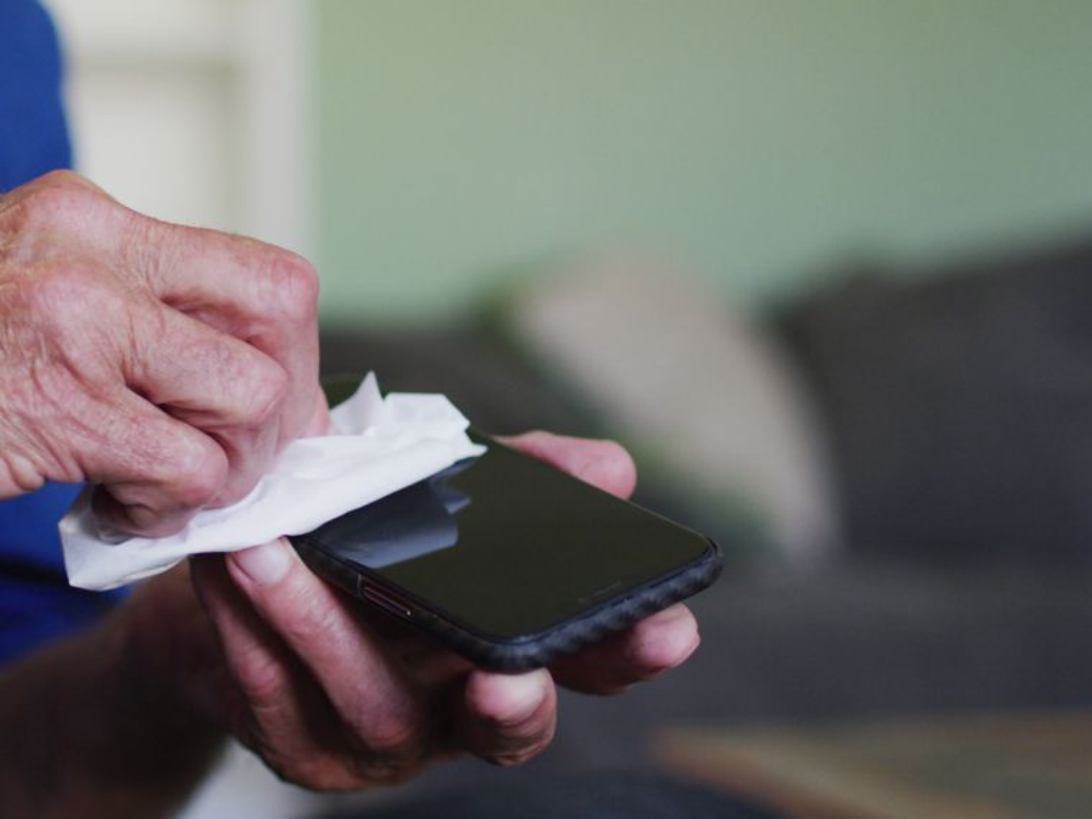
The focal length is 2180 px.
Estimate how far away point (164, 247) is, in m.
0.451
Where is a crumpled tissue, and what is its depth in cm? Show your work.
Position in the image: (289, 487)
Opposite edges: (68, 578), (466, 420)
Apparent span = √((466 − 68)² + (578 − 420)²) = 428 px
Actual span ≈ 9.8 cm
Depth = focal length × actual span / apparent span = 2180 × 9.8 / 428 = 49.9 cm
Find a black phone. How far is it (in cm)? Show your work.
Position in the image: (510, 559)
Opposite edges: (296, 546), (719, 571)
Apparent span = √((719 − 296)² + (571 − 546)²) = 424 px
Actual span ≈ 9.4 cm
Depth = focal length × actual span / apparent span = 2180 × 9.4 / 424 = 48.3 cm
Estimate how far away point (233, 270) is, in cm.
45.4
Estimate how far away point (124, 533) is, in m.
0.491
